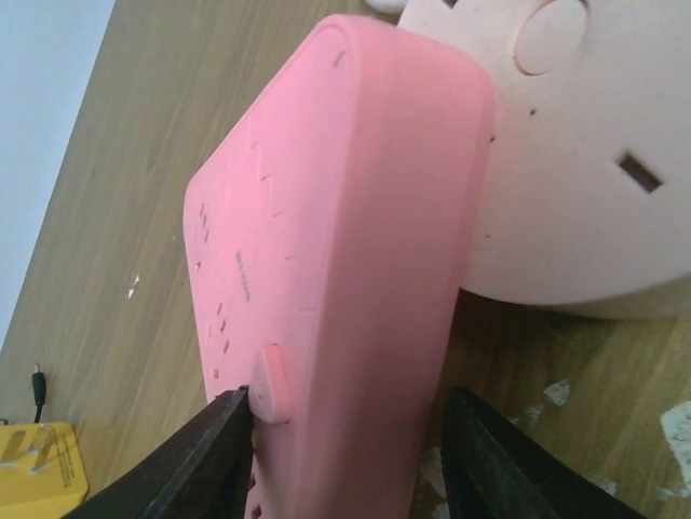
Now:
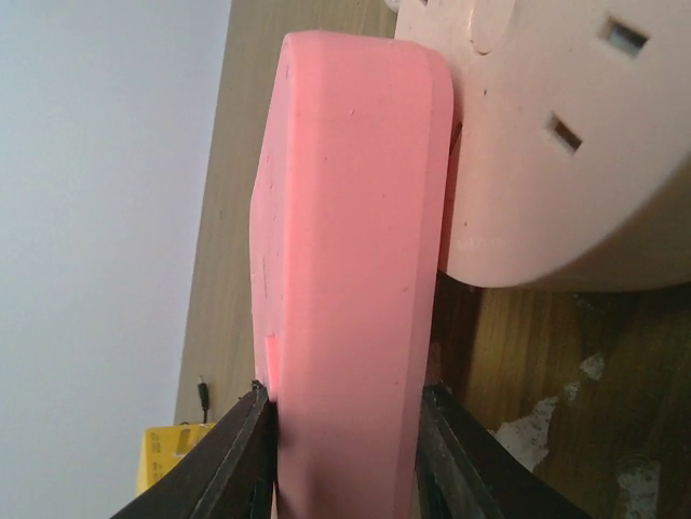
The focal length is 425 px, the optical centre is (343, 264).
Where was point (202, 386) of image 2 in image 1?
[38, 376]
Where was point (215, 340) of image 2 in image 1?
[65, 322]
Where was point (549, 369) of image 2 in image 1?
[511, 391]
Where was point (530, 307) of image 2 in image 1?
[496, 330]
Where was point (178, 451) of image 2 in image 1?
[5, 458]
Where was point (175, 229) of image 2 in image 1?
[20, 182]
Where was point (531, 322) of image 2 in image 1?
[496, 344]
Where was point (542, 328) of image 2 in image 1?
[508, 351]
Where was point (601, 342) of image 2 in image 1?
[568, 370]
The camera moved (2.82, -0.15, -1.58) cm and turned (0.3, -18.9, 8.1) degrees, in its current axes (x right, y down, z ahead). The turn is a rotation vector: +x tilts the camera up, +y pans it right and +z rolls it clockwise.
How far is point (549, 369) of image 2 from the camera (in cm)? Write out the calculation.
In image 1: (511, 391)
Lens distortion: small
With the camera's turn undone = (511, 391) rotated by (-0.3, 18.9, -8.1) degrees = (728, 381)
Disparity in x = 728 - 549 = 179 px
Pixels from centre = 728 - 343 = 385 px
Depth = (focal length × move right - pixels from centre × move ahead) / disparity = (425 × 2.82 - 385 × (-1.58)) / 179 = (1198.5 - (-608.3)) / 179 = 1806.8 / 179 = 10.1 cm
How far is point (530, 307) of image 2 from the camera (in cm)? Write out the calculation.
In image 1: (496, 330)
Lens distortion: small
With the camera's turn undone = (496, 330) rotated by (-0.3, 18.9, -8.1) degrees = (694, 308)
Disparity in x = 694 - 530 = 164 px
Pixels from centre = 694 - 343 = 351 px
Depth = (focal length × move right - pixels from centre × move ahead) / disparity = (425 × 2.82 - 351 × (-1.58)) / 164 = (1198.5 - (-554.58)) / 164 = 1753.08 / 164 = 10.7 cm
